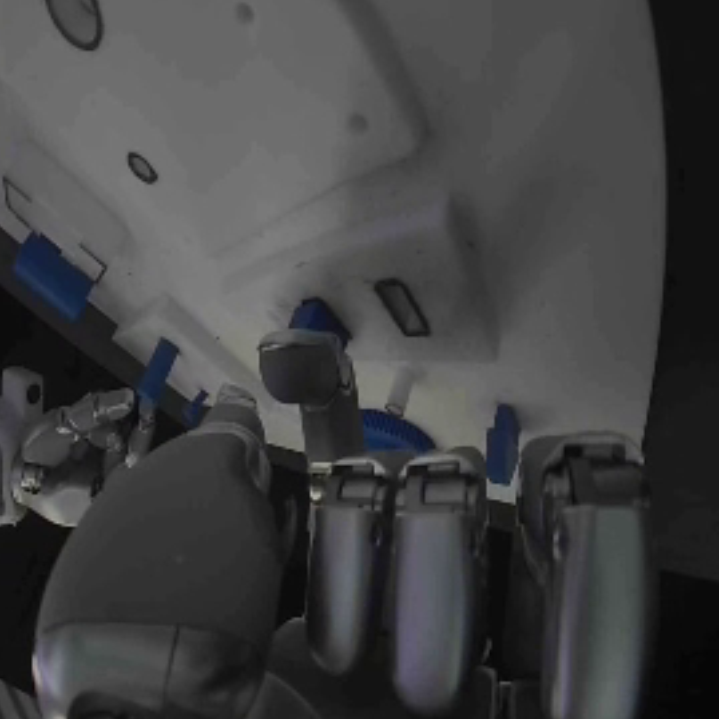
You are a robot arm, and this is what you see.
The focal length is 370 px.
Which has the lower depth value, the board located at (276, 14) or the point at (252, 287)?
the board located at (276, 14)
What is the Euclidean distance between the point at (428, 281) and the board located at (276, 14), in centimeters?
around 6.9 cm
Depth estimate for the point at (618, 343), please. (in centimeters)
around 10.0 cm
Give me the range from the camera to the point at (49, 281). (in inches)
around 7.7 in
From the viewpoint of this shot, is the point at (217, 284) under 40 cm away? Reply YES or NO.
YES
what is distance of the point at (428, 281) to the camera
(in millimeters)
around 106 mm
